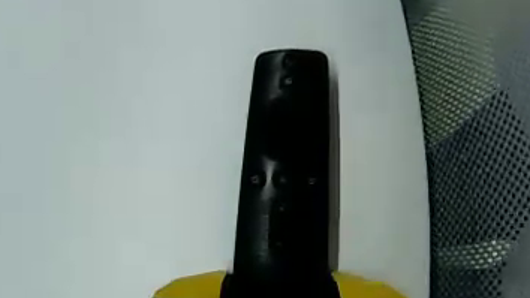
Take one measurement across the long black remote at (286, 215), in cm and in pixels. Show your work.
Physical size ≈ 3.4 cm
Endpoints: (238, 211), (329, 219)
Size in pixels = √((329 − 238)² + (219 − 211)²) = 91 px
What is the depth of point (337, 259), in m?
0.12
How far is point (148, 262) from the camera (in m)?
0.12
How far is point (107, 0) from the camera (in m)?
0.20
